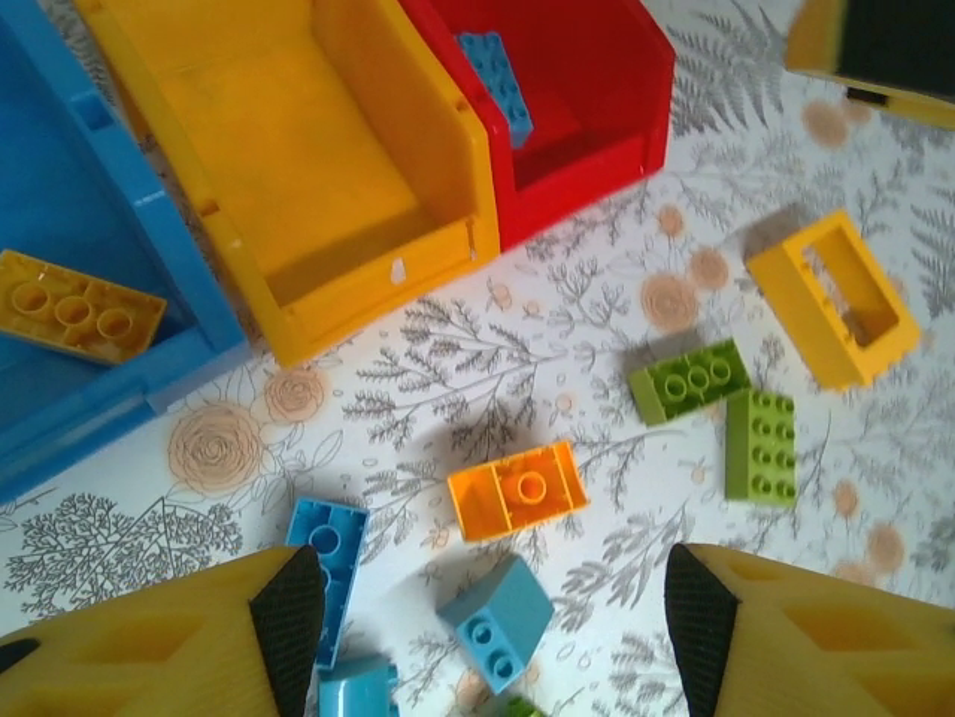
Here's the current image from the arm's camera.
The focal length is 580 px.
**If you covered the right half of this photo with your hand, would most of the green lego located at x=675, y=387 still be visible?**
no

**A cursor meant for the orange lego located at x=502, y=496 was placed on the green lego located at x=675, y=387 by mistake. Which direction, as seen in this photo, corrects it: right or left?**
left

